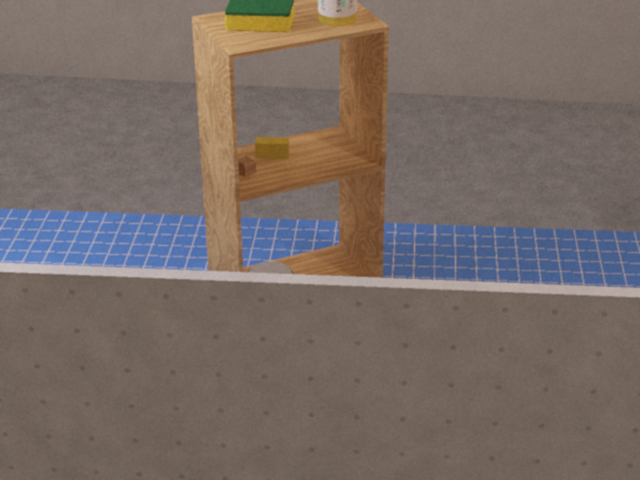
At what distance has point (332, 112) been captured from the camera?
4437 millimetres

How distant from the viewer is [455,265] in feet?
7.575

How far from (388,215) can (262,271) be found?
1631mm

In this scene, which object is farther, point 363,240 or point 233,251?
point 363,240

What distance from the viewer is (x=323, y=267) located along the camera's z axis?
2293 mm

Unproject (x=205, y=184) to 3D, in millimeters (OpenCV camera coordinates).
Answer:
(-200, -97, 2154)

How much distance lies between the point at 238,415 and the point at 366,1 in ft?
9.882

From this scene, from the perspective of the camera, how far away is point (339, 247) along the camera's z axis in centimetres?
235.2

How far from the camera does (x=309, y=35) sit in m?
1.935

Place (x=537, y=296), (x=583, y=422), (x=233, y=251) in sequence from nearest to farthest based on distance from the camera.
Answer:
(x=537, y=296), (x=583, y=422), (x=233, y=251)

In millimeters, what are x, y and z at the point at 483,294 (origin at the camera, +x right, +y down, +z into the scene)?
(196, 65, 1477)

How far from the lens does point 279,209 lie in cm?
384.9

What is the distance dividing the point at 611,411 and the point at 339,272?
81.2cm

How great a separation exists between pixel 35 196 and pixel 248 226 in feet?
5.524

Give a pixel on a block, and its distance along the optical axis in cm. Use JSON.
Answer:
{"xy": [272, 148], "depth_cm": 211.2}

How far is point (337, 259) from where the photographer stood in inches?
91.17

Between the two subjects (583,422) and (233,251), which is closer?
(583,422)

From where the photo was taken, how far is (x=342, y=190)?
89.92 inches
